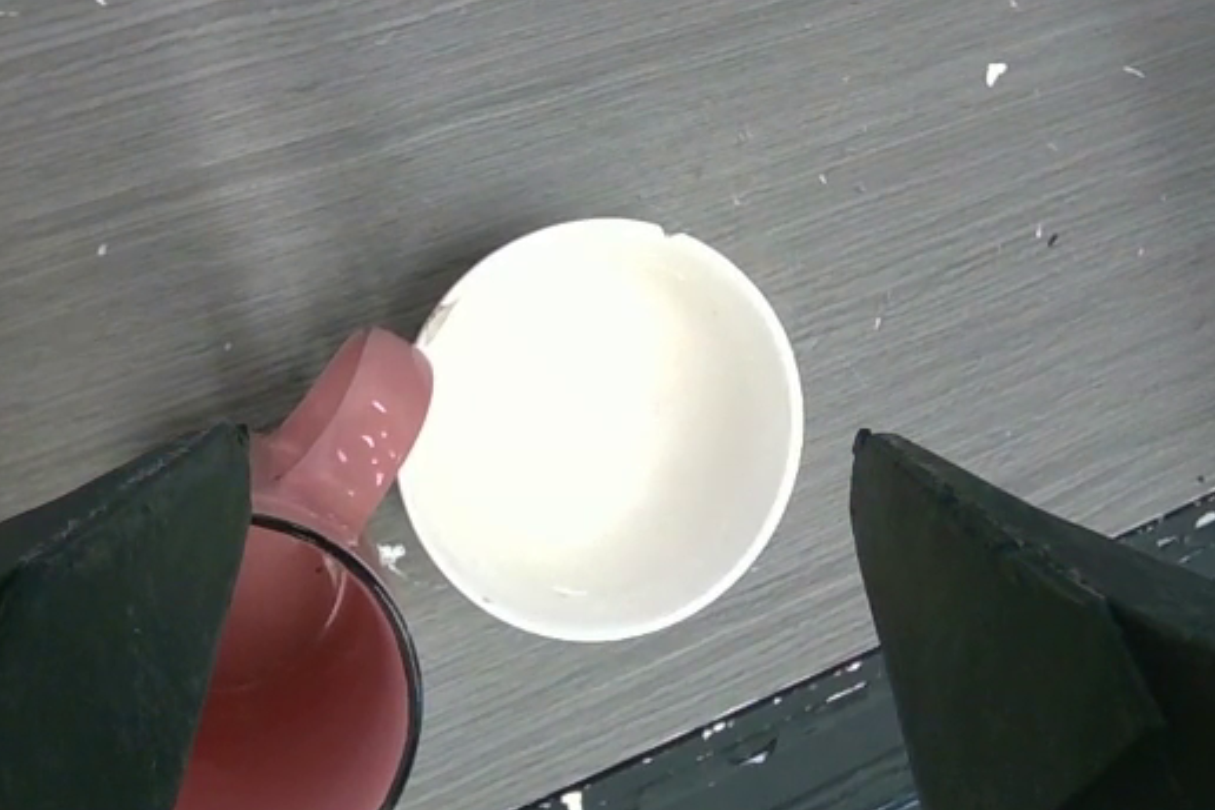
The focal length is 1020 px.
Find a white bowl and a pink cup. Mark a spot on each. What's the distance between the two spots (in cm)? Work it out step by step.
White bowl: at (596, 481), depth ≈ 32.5 cm
Pink cup: at (304, 742), depth ≈ 24.7 cm
Gap across the image ≈ 9.0 cm
Depth gap = 32.5 - 24.7 = 7.8 cm
Straight-line distance = √(gap across the image² + depth gap²) = √(9.0² + 7.8²) = 11.9 cm
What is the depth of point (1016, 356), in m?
0.385
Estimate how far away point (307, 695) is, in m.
0.266
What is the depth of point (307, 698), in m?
0.266
